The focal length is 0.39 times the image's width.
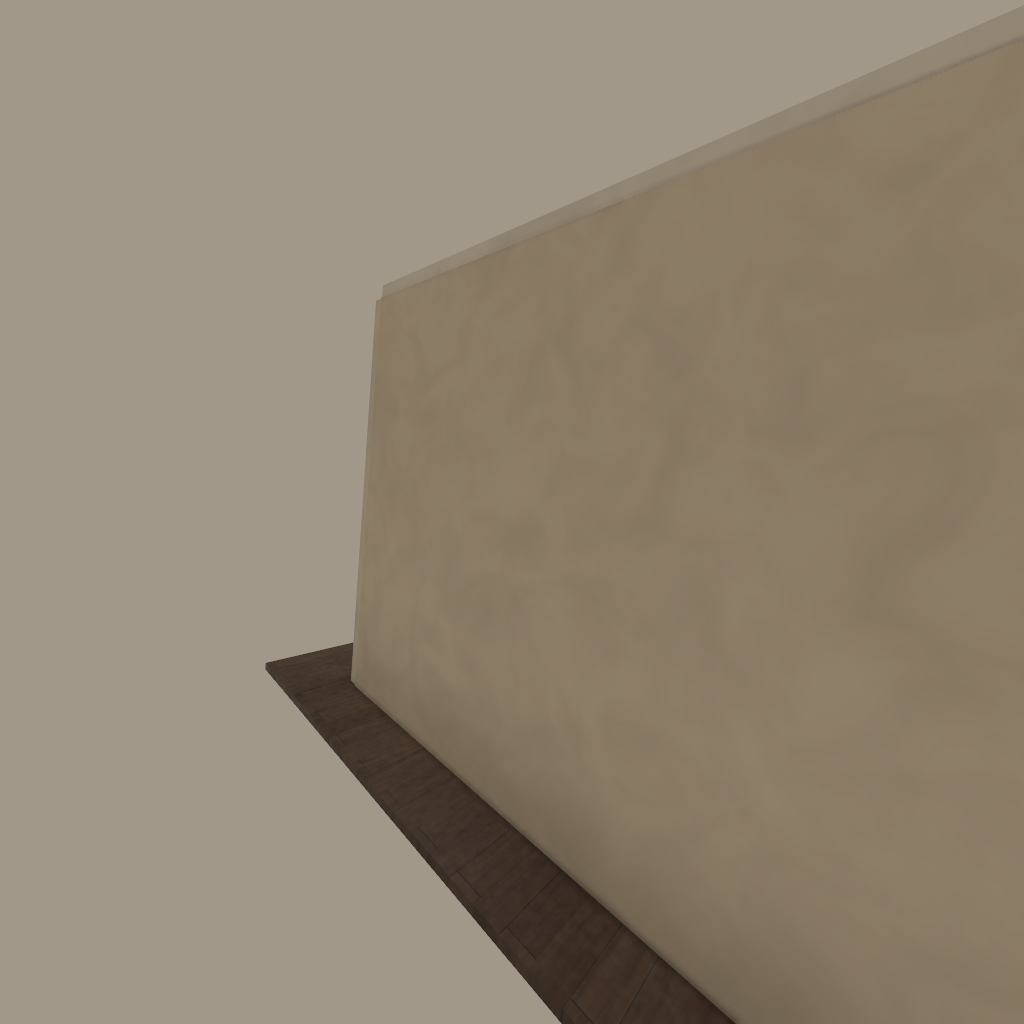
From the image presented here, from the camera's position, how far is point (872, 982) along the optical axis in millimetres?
1090

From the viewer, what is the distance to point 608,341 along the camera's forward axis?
161.4 centimetres

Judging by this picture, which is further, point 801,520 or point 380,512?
point 380,512

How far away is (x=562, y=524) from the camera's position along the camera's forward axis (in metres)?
1.763

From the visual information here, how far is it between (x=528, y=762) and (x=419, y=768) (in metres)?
0.725

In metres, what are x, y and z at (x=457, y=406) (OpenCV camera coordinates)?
(-0.285, -0.553, 2.231)

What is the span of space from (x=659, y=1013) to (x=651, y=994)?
0.048 meters

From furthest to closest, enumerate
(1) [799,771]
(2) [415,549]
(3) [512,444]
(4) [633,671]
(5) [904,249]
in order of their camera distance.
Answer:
(2) [415,549] > (3) [512,444] > (4) [633,671] > (1) [799,771] > (5) [904,249]

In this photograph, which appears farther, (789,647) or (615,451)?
(615,451)

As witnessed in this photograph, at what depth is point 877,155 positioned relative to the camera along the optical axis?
108.1 centimetres

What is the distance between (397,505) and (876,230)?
7.710 feet

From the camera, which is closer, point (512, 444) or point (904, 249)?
point (904, 249)

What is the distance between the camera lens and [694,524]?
1.395 metres

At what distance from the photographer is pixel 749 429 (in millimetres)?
1283

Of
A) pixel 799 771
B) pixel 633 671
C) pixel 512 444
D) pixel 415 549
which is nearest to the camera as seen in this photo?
pixel 799 771

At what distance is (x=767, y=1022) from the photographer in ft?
4.109

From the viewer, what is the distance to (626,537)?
1564 mm

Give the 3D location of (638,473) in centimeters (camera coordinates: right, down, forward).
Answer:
(45.5, -13.8, 153.1)

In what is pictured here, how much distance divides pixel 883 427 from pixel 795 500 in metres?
0.260

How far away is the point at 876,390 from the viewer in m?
1.083

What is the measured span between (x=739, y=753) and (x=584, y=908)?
930 millimetres

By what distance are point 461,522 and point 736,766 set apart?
1.499 metres

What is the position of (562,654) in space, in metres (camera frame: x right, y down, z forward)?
(0.209, 0.590, 1.764)
